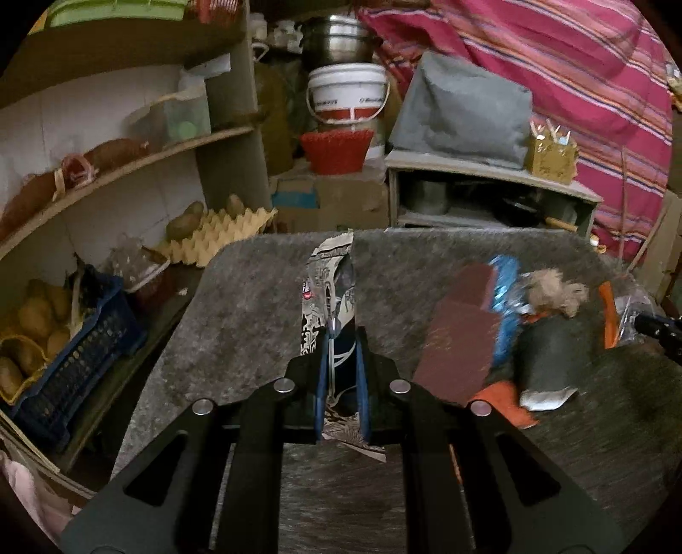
Depth reading at the egg tray near x=213, y=239, in centimeters? Round it. Just the number.
63
Depth reading at the grey table near x=256, y=307, in centimeters? Round it. Just the number.
31
Depth reading at the maroon packet near x=460, y=337, in centimeters? Round it. Just the number.
20
Depth reading at the black-and-white printed wrapper near x=330, y=290, in centimeters? Round it. Just the number.
12
